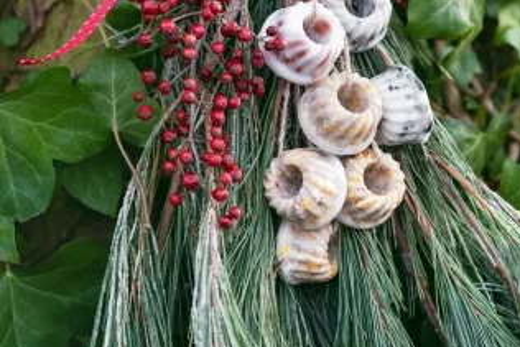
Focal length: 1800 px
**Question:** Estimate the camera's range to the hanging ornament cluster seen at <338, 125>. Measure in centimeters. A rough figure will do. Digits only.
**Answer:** 95

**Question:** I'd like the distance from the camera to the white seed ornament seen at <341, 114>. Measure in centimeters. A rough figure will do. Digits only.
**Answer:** 95

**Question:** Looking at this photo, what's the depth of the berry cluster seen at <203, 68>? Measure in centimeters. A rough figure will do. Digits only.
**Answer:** 97

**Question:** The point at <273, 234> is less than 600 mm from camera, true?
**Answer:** No

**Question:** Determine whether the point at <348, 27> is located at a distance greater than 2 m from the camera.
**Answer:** No

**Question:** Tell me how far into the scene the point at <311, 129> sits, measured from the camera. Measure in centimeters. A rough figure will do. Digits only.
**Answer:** 96

